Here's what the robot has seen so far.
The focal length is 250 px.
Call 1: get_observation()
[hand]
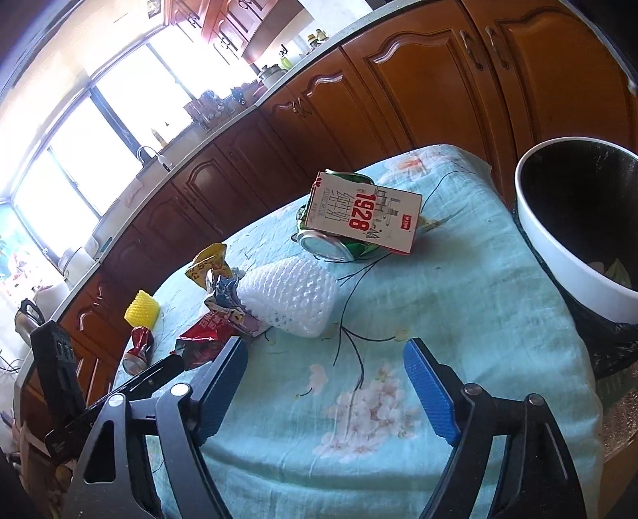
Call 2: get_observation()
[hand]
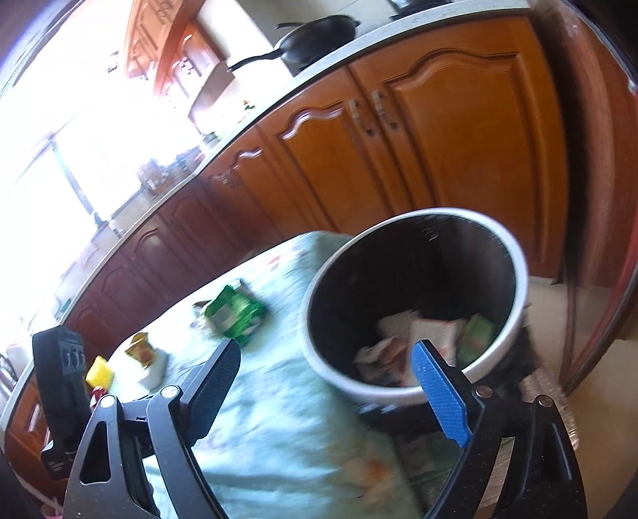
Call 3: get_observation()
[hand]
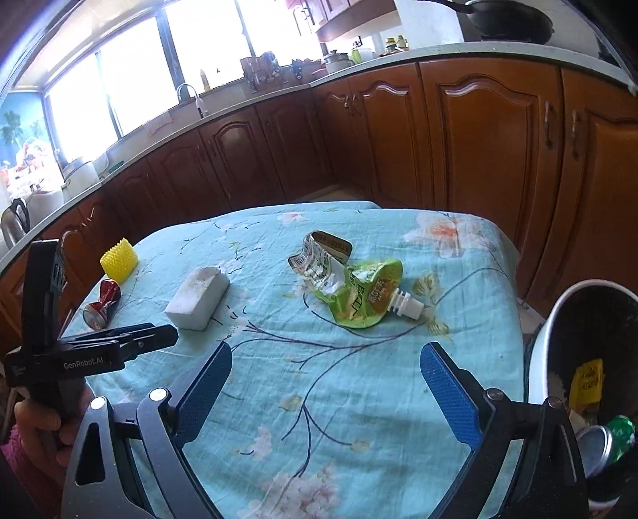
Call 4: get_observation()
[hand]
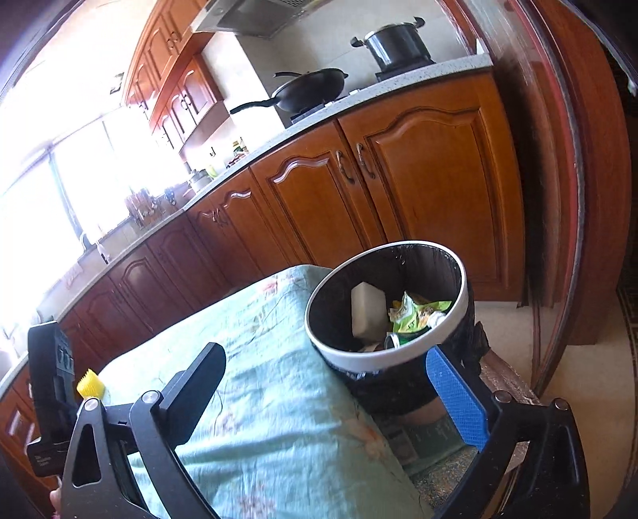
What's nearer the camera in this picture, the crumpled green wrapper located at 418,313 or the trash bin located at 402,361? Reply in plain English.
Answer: Of the trash bin located at 402,361 and the crumpled green wrapper located at 418,313, the one nearer the lens is the trash bin.
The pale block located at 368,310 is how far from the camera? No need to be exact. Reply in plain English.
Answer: The distance from the camera to the pale block located at 368,310 is 13 inches.
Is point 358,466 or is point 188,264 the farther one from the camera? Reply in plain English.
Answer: Checking point 358,466 against point 188,264, the farther from the camera turns out to be point 188,264.
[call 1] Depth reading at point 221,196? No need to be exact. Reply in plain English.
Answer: The camera sees point 221,196 at a depth of 54 inches.
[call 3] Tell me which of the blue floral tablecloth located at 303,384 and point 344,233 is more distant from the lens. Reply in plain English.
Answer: From the camera's viewpoint, the farther of the blue floral tablecloth located at 303,384 and point 344,233 is point 344,233.
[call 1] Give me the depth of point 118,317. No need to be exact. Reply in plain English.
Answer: The distance between the lens and point 118,317 is 47 inches.
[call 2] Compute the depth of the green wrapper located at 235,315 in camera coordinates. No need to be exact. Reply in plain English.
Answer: Seen from the camera, the green wrapper located at 235,315 lies at a depth of 12 inches.
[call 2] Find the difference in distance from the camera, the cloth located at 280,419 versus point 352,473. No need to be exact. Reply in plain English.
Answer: Relative to the camera, the cloth located at 280,419 is deeper than point 352,473 by 2 inches.
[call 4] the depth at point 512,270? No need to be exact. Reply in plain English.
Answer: The distance from the camera to point 512,270 is 23 inches.
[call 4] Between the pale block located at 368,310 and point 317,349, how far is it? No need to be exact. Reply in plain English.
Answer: Straight-line distance, point 317,349 to the pale block located at 368,310: 4 inches.
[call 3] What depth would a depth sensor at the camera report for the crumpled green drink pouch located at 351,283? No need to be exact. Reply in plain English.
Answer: Measured from the camera, the crumpled green drink pouch located at 351,283 is 8 inches away.
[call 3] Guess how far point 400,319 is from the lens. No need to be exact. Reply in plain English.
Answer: Point 400,319 is at a depth of 8 inches.
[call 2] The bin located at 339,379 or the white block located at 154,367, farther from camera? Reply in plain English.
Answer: Between the bin located at 339,379 and the white block located at 154,367, the greater distance from the camera belongs to the white block.
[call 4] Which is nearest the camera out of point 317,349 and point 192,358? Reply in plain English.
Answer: From the camera's viewpoint, the closer of point 317,349 and point 192,358 is point 317,349.
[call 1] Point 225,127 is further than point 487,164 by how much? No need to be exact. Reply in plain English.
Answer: Behind point 487,164, at a greater camera distance, sits point 225,127, by 35 inches.
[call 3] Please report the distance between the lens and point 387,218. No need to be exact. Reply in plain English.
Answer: Looking through the camera, point 387,218 is about 12 inches away.
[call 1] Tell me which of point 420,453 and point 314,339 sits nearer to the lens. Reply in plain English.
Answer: Of point 420,453 and point 314,339, nearest the camera position is point 420,453.
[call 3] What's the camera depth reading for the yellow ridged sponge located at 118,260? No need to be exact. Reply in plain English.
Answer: The yellow ridged sponge located at 118,260 is at a depth of 15 inches.
